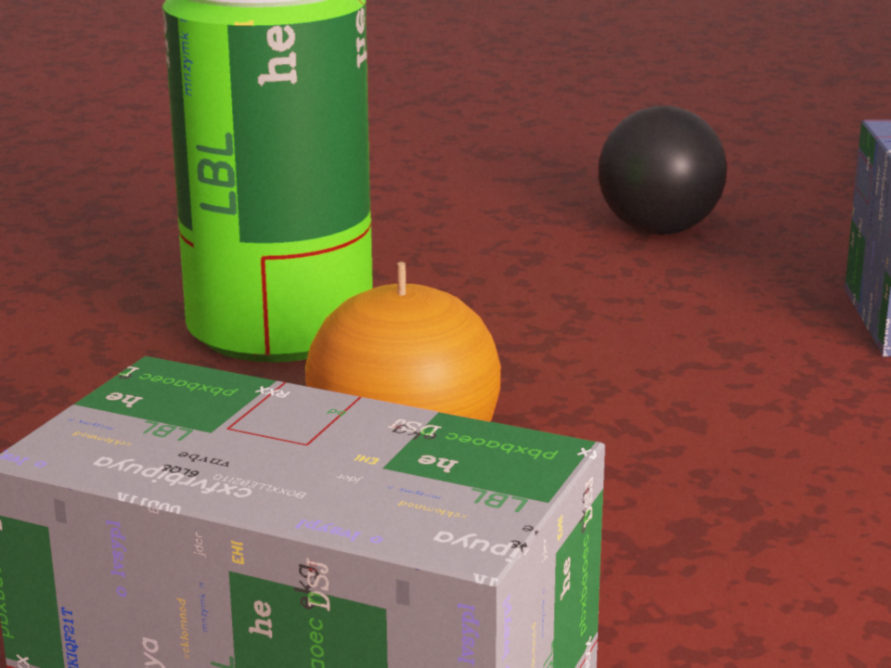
[INFO] estimated 3D distance, the spot at pixel x=224, y=477 to the ball seen at x=662, y=170: 14.7 in.
[INFO] distance camera to the ball seen at x=662, y=170: 27.4 in.
[INFO] measured depth of the spot at pixel x=473, y=309: 25.7 in.
